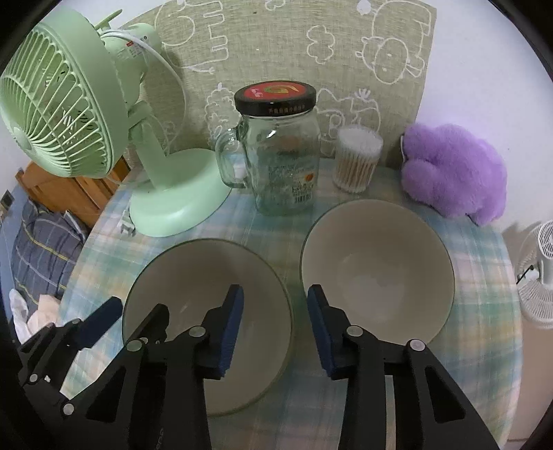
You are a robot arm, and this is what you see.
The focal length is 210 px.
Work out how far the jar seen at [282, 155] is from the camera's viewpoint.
0.177 m

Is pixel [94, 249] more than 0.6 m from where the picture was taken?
no

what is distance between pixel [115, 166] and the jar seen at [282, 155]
0.395 m

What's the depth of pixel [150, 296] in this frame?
0.141 m

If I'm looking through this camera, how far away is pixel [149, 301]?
0.140 m

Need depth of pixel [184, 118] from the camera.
0.285 m

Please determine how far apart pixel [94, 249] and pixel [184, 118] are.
0.252 m

